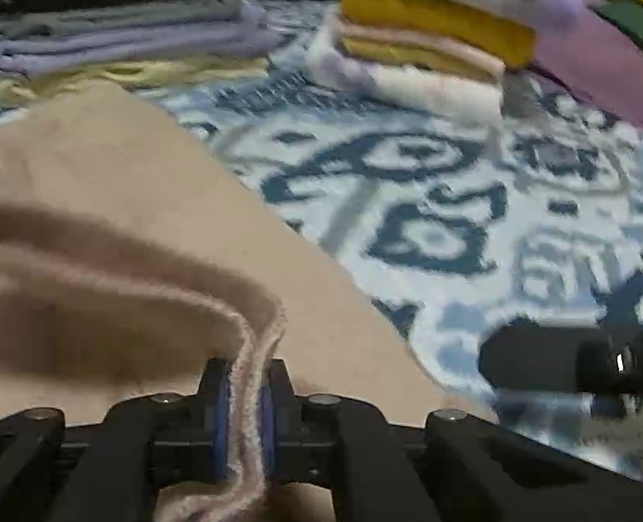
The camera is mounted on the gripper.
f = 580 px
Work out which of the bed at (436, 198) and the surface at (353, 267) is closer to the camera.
The surface at (353, 267).
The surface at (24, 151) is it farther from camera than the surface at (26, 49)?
No.
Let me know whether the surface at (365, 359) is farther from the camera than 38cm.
No.
